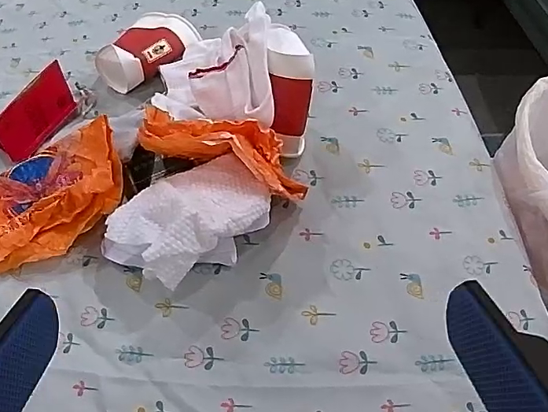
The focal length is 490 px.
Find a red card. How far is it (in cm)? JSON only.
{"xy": [43, 106], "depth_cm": 41.6}
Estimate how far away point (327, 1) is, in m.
0.546
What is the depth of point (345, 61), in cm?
47.0
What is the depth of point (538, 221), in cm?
32.1
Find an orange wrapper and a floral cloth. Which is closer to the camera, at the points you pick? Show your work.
Orange wrapper: at (174, 138), depth ≈ 32.0 cm
Floral cloth: at (301, 362), depth ≈ 28.1 cm
Compare the depths: 28.1 < 32.0
Closer: floral cloth
